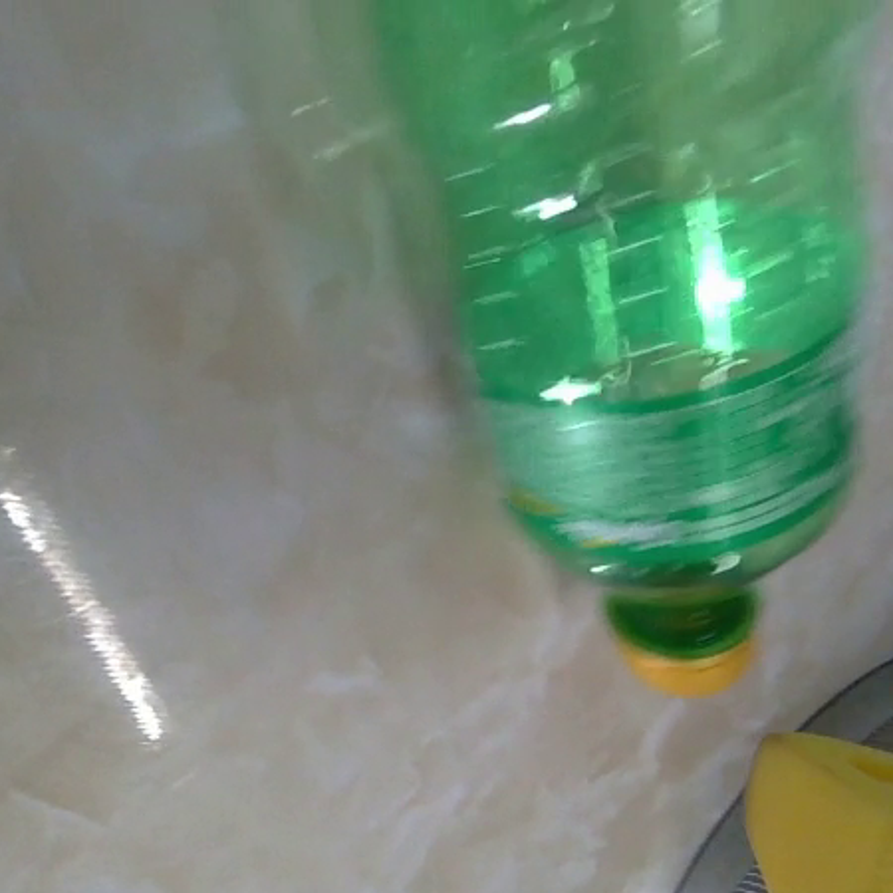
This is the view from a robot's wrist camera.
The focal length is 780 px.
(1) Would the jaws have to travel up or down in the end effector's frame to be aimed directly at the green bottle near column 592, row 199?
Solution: Up
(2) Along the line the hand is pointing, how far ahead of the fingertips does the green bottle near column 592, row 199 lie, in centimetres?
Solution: 8.7cm
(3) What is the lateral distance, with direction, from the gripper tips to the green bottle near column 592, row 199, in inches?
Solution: Right by 1.7in
